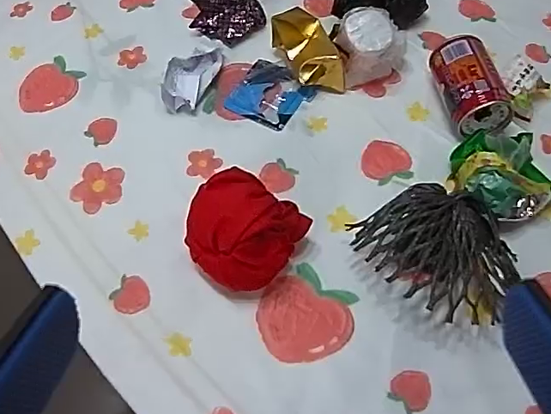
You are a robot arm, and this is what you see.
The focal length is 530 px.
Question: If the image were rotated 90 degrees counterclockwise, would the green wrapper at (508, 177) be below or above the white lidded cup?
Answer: Above

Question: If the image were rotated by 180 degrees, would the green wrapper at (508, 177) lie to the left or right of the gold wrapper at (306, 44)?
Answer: Left

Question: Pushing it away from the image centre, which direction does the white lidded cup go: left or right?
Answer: Right

